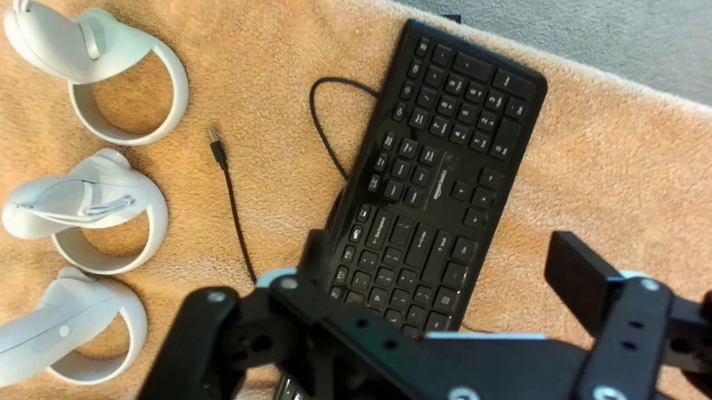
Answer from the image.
### Compute the depth of the keyboard at pixel column 436, row 185 in camera coordinates. Answer in cm.
The distance between the camera and the keyboard at pixel column 436, row 185 comes out to 35.6 cm.

### The surface at column 535, row 265 is how far from the camera? Answer in cm.
The image puts the surface at column 535, row 265 at a depth of 38.3 cm.

### What is the depth value of the surface at column 350, row 218? Answer in cm.
The camera sees the surface at column 350, row 218 at a depth of 35.2 cm.

### Checking: how far is the surface at column 493, row 295 from my camera right now? Answer in cm.
The camera depth at the surface at column 493, row 295 is 38.6 cm.

### Can you tell how far the surface at column 512, row 128 is from the camera? Answer in cm.
The surface at column 512, row 128 appears at a camera distance of 35.6 cm.

### Looking at this photo, what's the depth of the surface at column 510, row 277? Answer in cm.
The camera is separated from the surface at column 510, row 277 by 38.4 cm.

### In this picture, how far from the camera is the surface at column 362, row 275? Answer in cm.
In camera coordinates, the surface at column 362, row 275 has a depth of 35.3 cm.

